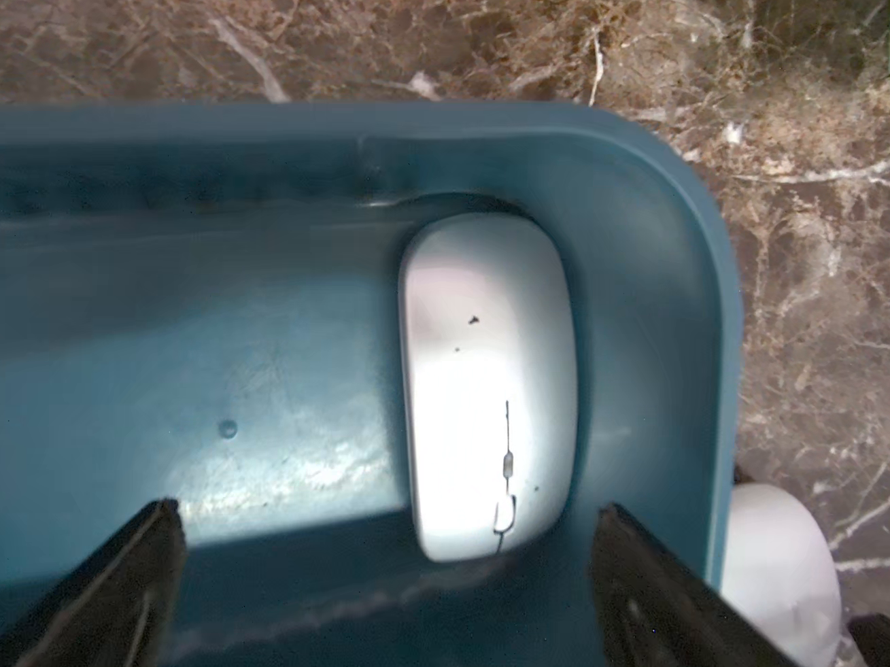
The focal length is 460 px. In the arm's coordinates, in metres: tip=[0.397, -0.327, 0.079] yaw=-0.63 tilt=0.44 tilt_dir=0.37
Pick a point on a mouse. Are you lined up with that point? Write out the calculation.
Mouse: pixel (486, 383)
Where the gripper would land: (338, 412)
Gap right in the picture ≈ 0.041 m
Gap up in the picture ≈ 0.014 m
Picture right, in the arm's axes = (cos(yaw), sin(yaw)) = (cos(-0.63), sin(-0.63)) = (0.808, -0.589)
Picture up, in the arm's axes = (-sin(yaw), cos(yaw)) = (0.589, 0.808)
Move = gap right × picture right + gap up × picture up = 0.041 × (0.808, -0.589) + 0.014 × (0.589, 0.808) = (0.041, -0.013) m
Target = tip + move = (0.397, -0.327) + (0.041, -0.013) = (0.438, -0.340) m
Length of the move = √(0.041² + (-0.013)²) = 0.043 m
Lined up (within 0.02 m)? 0.043 ≥ 0.02, so no
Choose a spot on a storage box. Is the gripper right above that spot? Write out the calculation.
Storage box: pixel (662, 200)
Where the gripper would land: (338, 412)
Gap right in the picture ≈ 0.061 m
Gap up in the picture ≈ 0.063 m
Picture right, in the arm's axes = (cos(yaw), sin(yaw)) = (cos(-0.63), sin(-0.63)) = (0.808, -0.589)
Picture up, in the arm's axes = (-sin(yaw), cos(yaw)) = (0.589, 0.808)
Move = gap right × picture right + gap up × picture up = 0.061 × (0.808, -0.589) + 0.063 × (0.589, 0.808) = (0.086, 0.015) m
Target = tip + move = (0.397, -0.327) + (0.086, 0.015) = (0.483, -0.312) m
Length of the move = √(0.086² + 0.015²) = 0.087 m
Lined up (within 0.02 m)? 0.087 ≥ 0.02, so no
